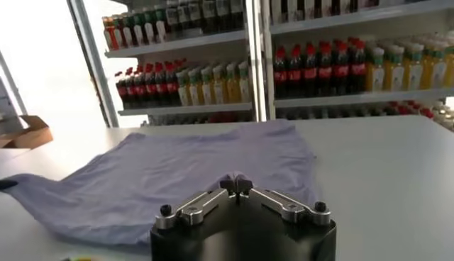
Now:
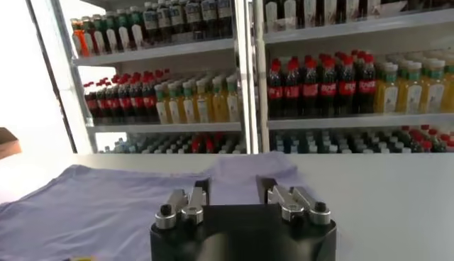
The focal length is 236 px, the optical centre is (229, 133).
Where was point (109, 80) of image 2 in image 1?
[135, 69]
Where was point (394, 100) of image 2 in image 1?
[381, 80]
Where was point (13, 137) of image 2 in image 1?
[44, 125]
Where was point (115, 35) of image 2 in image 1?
[142, 30]
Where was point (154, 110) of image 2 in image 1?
[176, 94]
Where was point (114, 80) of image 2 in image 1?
[139, 69]
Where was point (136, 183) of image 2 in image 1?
[181, 141]
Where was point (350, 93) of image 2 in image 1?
[344, 75]
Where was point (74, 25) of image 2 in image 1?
[105, 22]
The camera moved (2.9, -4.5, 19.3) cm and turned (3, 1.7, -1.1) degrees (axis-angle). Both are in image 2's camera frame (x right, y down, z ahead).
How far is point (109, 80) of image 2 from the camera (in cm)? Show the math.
Match in image 1: (135, 69)
Lens distortion: small
Without the rotation = (135, 69) rotated by (-3, -1.7, 1.1) degrees = (129, 80)
Shift in x = 129 - 109 = 20 px
Pixels from centre = 129 - 229 = -100 px
Depth = (focal length · move right - pixels from centre · move ahead) / shift = (236 · 2.9 - (-100) · 19.3) / 20 = (684.4 - (-1930)) / 20 = 2614.4 / 20 = 130.7 cm
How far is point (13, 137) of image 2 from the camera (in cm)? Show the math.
Match in image 1: (44, 125)
Lens distortion: small
Without the rotation = (44, 125) rotated by (-3, -1.7, 1.1) degrees = (33, 134)
Shift in x = 33 - 13 = 20 px
Pixels from centre = 33 - 229 = -196 px
Depth = (focal length · move right - pixels from centre · move ahead) / shift = (236 · 2.9 - (-196) · 19.3) / 20 = (684.4 - (-3782.8)) / 20 = 4467.2 / 20 = 223.4 cm
